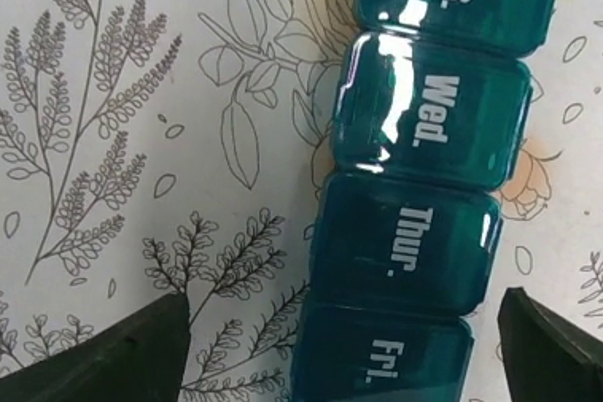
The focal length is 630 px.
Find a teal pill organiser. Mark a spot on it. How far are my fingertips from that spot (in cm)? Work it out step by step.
Where the fingertips would meet: at (343, 302), depth ≈ 14.9 cm
Teal pill organiser: at (428, 112), depth ≈ 12.7 cm
Forward = object depth − fingertip depth = 12.7 − 14.9 = -2.2 cm
Right of the fingertips ≈ 1.8 cm
Down from the fingertips ≈ -4.1 cm
Distance = √(forward² + right² + down²) = √((-2.2)² + 1.8² + (-4.1)²) = 5.0 cm
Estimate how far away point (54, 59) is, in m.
0.138
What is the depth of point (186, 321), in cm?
14.4
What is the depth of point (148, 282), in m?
0.154
